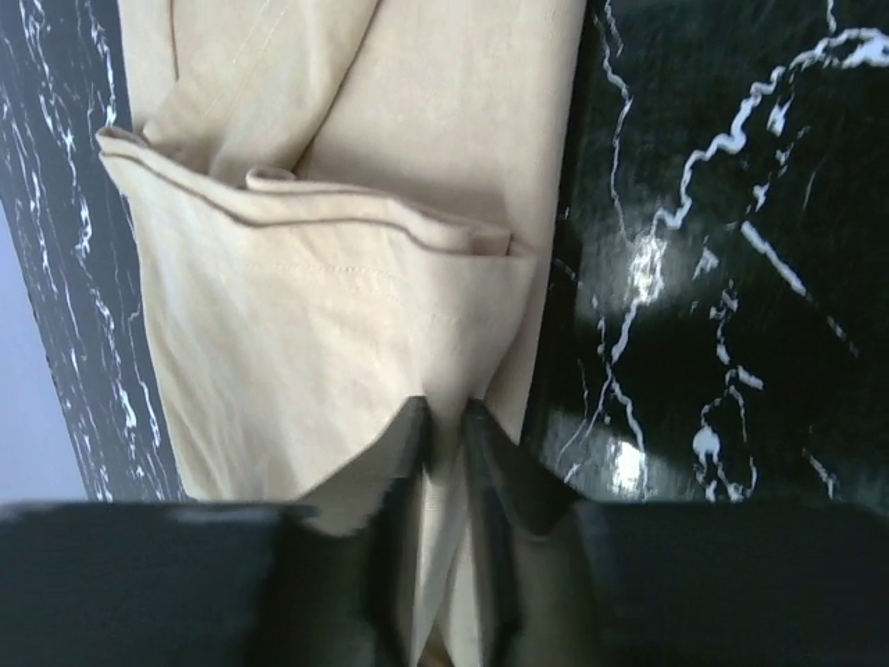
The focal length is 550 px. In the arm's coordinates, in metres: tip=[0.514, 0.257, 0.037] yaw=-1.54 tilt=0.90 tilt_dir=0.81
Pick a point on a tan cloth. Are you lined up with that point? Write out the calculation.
Tan cloth: pixel (363, 284)
Where the gripper would land if lowered straight down: (443, 410)
Gap right in the picture ≈ -0.039 m
Gap up in the picture ≈ 0.029 m
Picture right, in the arm's axes = (cos(yaw), sin(yaw)) = (cos(-1.54), sin(-1.54)) = (0.031, -1.000)
Picture up, in the arm's axes = (-sin(yaw), cos(yaw)) = (1.000, 0.031)
Move = gap right × picture right + gap up × picture up = -0.039 × (0.031, -1.000) + 0.029 × (1.000, 0.031) = (0.028, 0.040) m
Goal = tip + move = (0.514, 0.257) + (0.028, 0.040) = (0.542, 0.297) m
Distance to move = √(0.028² + 0.040²) = 0.049 m
Lined up (within 0.02 m)? 0.049 ≥ 0.02, so no
